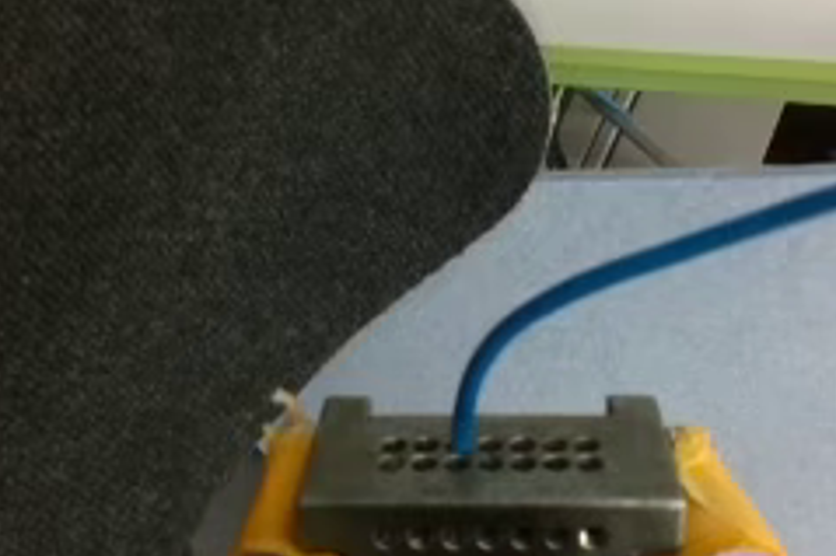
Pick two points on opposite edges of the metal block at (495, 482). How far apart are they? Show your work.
Actual size ≈ 4.0 cm
Edges: (306, 482), (676, 482)
Size in the image = 676 - 306 = 370 px
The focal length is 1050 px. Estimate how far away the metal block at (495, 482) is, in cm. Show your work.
Depth = focal length × actual size / size in the image = 1050 × 4.0 / 370 = 11.4 cm
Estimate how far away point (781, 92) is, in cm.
43.0
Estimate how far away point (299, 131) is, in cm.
43.8
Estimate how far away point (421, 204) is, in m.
0.46
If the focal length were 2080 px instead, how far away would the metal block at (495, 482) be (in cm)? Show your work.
Depth = focal length × actual size / size in the image = 2080 × 4.0 / 370 = 22.5 cm
